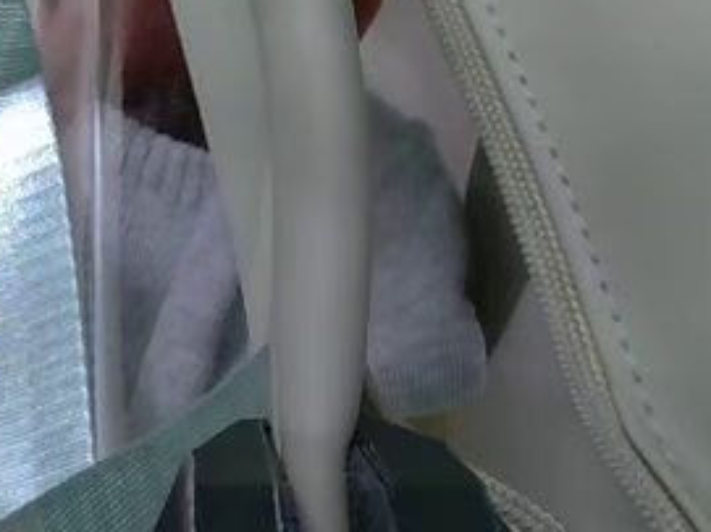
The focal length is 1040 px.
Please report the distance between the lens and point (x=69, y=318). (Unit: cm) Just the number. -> 15
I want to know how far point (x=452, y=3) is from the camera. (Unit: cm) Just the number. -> 11
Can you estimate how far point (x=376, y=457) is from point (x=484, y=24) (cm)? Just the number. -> 5
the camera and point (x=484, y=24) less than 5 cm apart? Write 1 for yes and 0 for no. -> 0
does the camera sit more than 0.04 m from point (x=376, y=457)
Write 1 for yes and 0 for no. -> 1
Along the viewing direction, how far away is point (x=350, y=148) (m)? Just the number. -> 0.09
